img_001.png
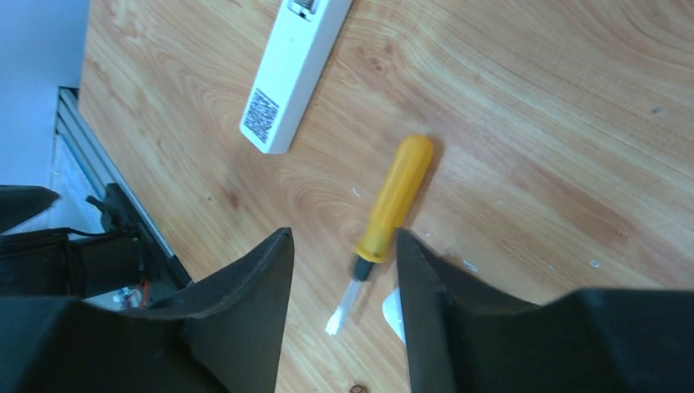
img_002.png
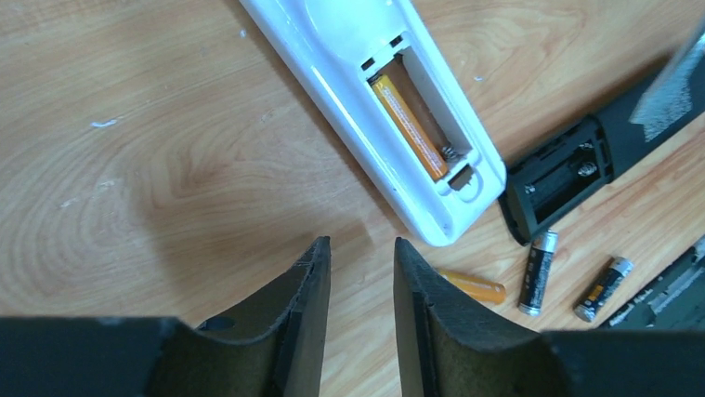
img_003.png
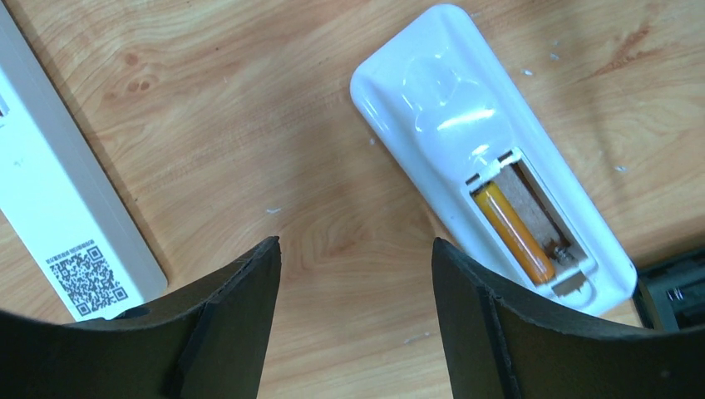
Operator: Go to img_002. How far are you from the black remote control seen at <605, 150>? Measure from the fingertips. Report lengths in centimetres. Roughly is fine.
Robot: My estimate: 14 cm.
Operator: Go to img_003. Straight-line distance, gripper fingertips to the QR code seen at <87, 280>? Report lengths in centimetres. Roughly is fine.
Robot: About 11 cm.
